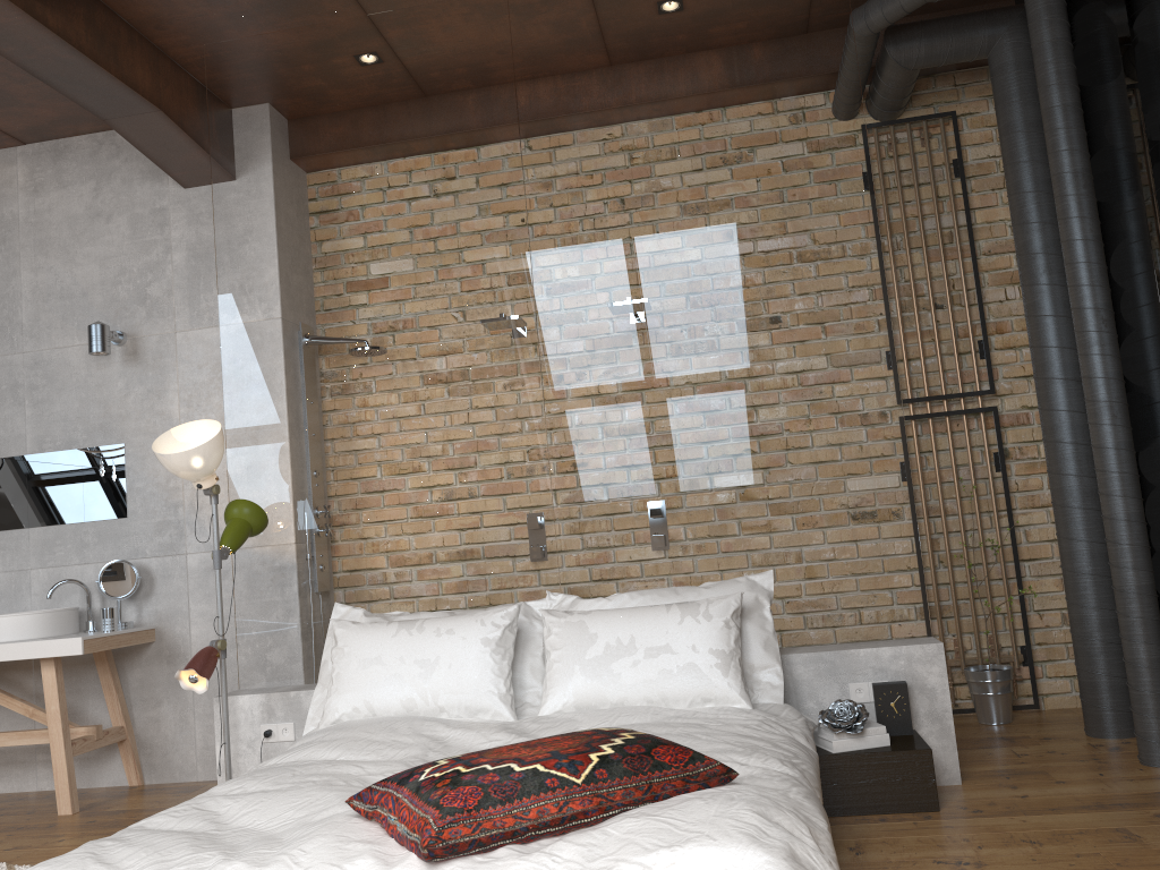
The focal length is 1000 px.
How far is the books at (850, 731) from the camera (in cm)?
344.6
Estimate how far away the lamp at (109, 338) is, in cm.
507.0
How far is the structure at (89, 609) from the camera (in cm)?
493.7
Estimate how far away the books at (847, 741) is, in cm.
344.3
